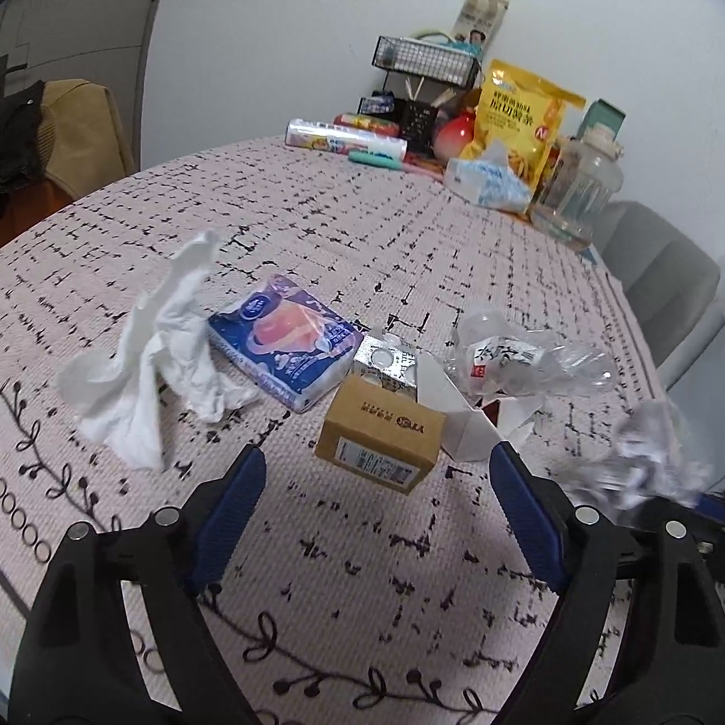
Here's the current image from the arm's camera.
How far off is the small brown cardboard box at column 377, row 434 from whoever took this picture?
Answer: 12.7 centimetres.
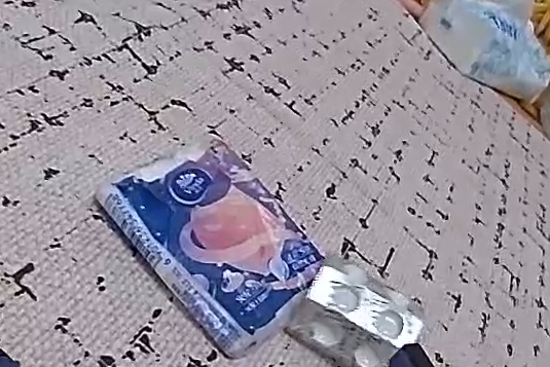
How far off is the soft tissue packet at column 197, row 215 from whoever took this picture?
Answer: 21.2 centimetres.
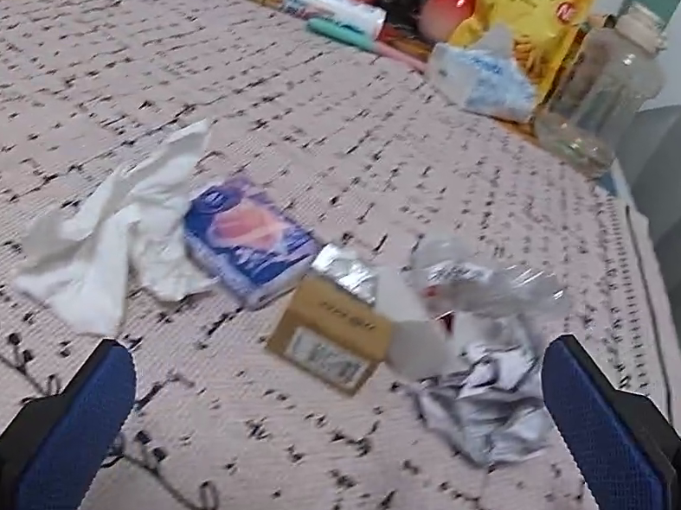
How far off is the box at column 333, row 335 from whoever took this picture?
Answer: 21.6 centimetres.
